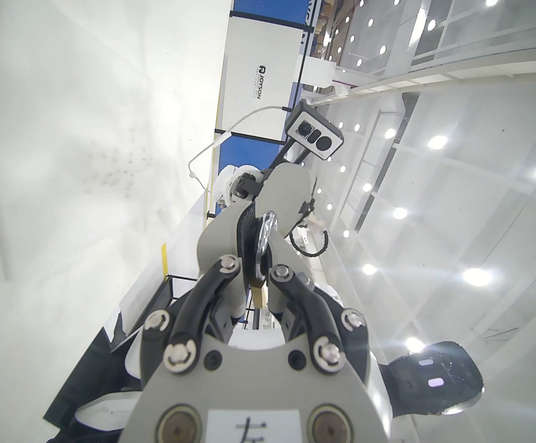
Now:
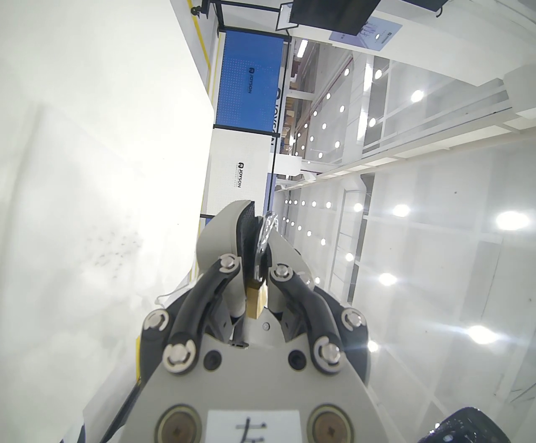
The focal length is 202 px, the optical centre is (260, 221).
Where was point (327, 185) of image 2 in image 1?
[360, 102]
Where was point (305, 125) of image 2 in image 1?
[347, 18]
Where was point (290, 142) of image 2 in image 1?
[325, 40]
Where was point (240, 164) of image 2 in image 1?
[261, 68]
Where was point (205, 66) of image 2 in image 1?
out of view
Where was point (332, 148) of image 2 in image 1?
[376, 54]
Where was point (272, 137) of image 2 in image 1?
[303, 33]
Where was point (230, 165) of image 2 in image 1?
[249, 68]
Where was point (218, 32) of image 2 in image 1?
out of view
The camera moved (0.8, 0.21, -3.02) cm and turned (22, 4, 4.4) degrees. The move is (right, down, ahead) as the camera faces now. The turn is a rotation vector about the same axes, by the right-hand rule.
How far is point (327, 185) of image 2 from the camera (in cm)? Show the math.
Match in image 1: (360, 102)
Lens distortion: small
Corrected for the turn = (360, 102) rotated by (-22, -4, -4.4) degrees = (326, 187)
Disparity in y = 187 - 185 = 2 px, too small to triangulate
Depth by eye ≈ 620.4 cm
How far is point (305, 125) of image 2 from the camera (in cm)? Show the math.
Match in image 1: (347, 18)
Lens distortion: too large to triangulate
Depth by eye ≈ 644.5 cm
